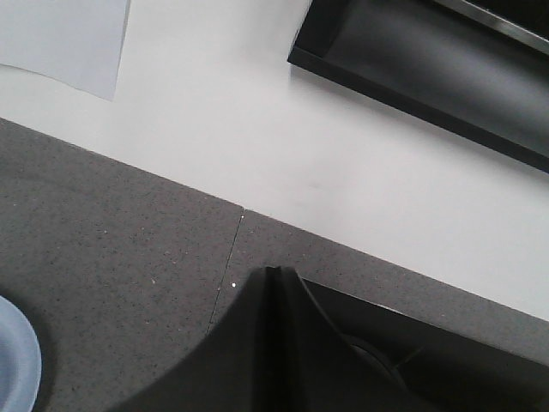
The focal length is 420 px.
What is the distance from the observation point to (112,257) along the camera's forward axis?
0.581 m

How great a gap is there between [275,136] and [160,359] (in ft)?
1.091

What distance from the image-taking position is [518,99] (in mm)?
481

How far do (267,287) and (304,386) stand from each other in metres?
0.038

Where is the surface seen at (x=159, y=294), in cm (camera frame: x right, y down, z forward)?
(-15.3, 12.3, 56.8)

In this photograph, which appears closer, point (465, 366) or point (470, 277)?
point (465, 366)

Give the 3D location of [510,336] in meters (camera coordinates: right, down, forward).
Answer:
(0.408, 0.229, 0.738)

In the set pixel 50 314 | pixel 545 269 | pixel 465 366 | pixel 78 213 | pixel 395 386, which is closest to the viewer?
pixel 395 386

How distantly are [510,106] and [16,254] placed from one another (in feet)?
2.045

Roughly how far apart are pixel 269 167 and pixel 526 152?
344 millimetres

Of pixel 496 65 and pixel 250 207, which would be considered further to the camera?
pixel 250 207

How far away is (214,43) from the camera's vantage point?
533 millimetres

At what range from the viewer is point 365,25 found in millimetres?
446

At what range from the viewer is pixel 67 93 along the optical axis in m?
0.617

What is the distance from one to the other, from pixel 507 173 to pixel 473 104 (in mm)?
168

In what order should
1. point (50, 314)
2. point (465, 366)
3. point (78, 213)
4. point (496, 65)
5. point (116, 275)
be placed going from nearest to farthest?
1. point (496, 65)
2. point (50, 314)
3. point (116, 275)
4. point (78, 213)
5. point (465, 366)

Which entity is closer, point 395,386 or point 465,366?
point 395,386

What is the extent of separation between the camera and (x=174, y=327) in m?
0.547

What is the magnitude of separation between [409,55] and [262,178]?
298 mm

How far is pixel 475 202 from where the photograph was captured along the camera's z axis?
64.4 centimetres

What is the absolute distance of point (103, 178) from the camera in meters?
0.663

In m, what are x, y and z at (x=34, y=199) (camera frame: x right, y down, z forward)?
(-0.336, -0.006, 0.598)

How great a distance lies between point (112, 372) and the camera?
0.487 metres
